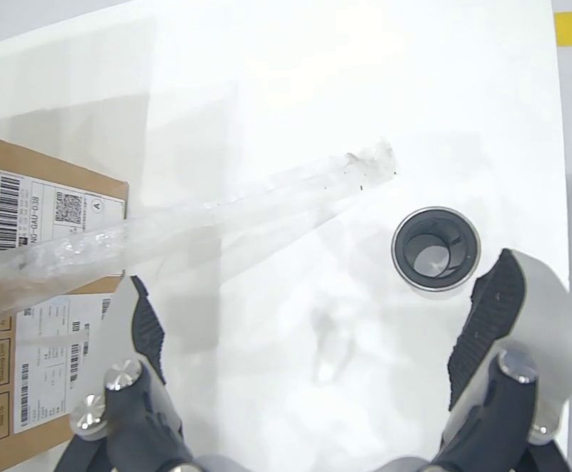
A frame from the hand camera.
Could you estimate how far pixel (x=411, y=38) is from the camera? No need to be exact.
29 centimeters
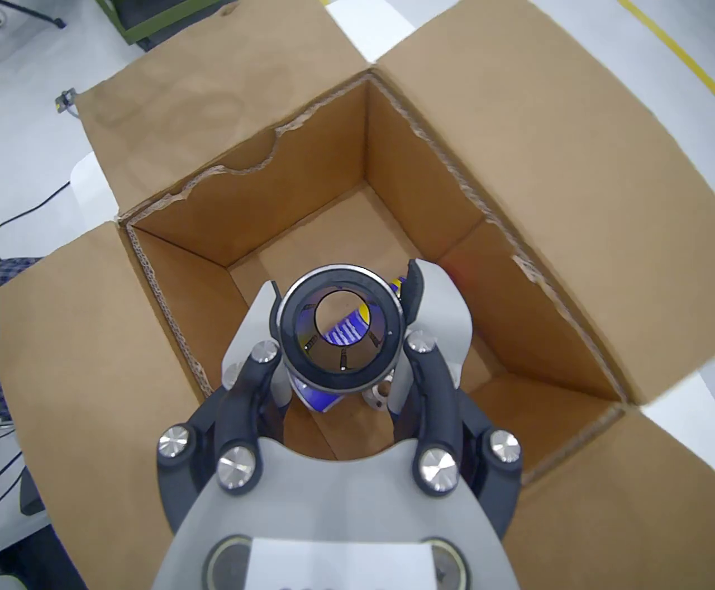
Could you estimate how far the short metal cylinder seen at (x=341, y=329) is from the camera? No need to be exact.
27 centimeters
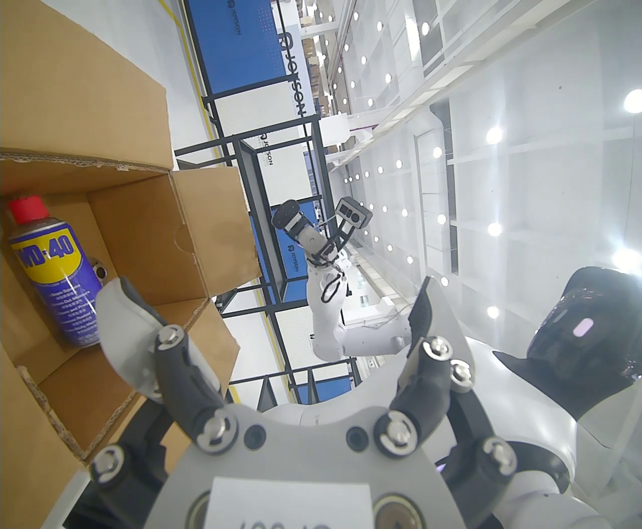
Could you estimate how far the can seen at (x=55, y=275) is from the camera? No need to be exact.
26 centimeters
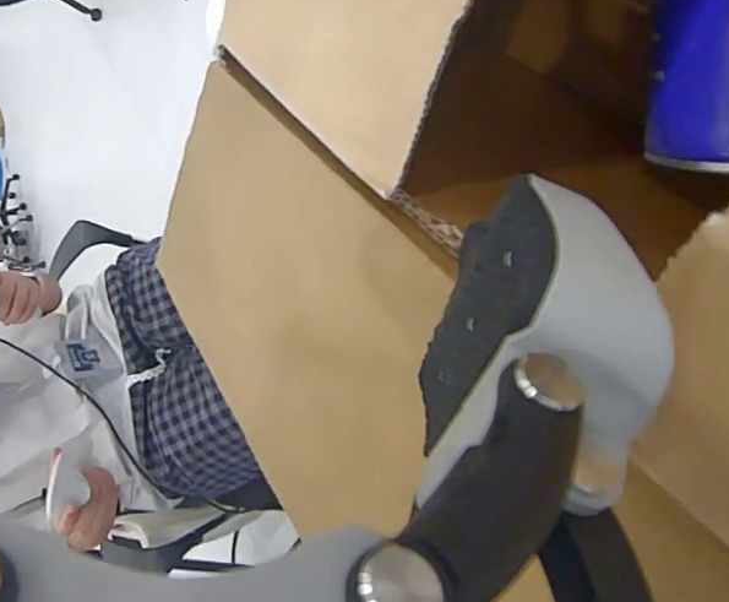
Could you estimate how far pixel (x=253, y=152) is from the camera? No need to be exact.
22 centimeters
